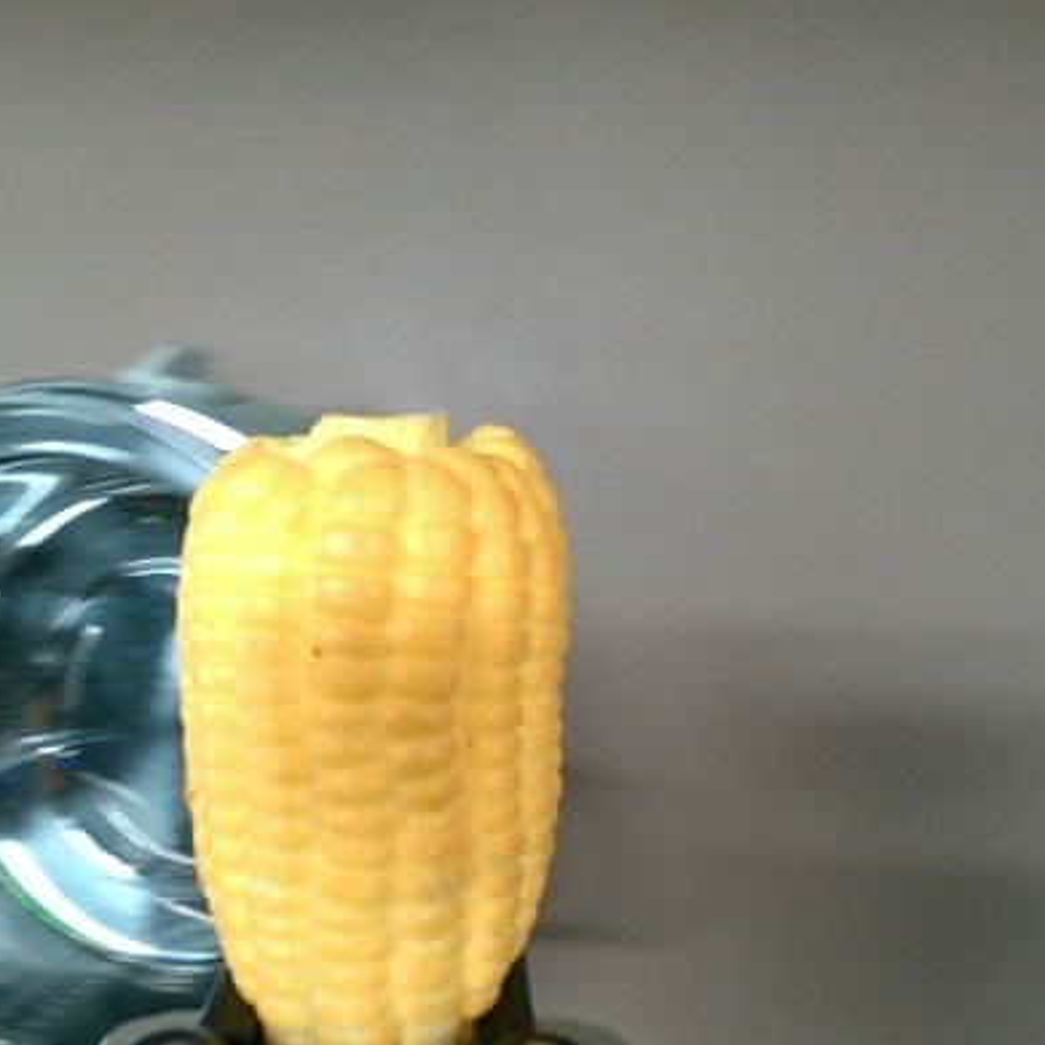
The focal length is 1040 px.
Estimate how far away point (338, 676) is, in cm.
11.0
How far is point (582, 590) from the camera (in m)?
0.412
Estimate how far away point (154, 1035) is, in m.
0.121
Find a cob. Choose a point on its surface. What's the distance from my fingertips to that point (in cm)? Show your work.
Where the fingertips would meet: pixel (388, 979), depth ≈ 16.4 cm
Cob: pixel (379, 756), depth ≈ 11.3 cm
Ahead = object depth − fingertip depth = 11.3 − 16.4 = -5.1 cm
Right of the fingertips ≈ 0.2 cm
Down from the fingertips ≈ -4.3 cm
Total distance = √(ahead² + right² + down²) = √((-5.1)² + 0.2² + (-4.3)²) = 6.7 cm
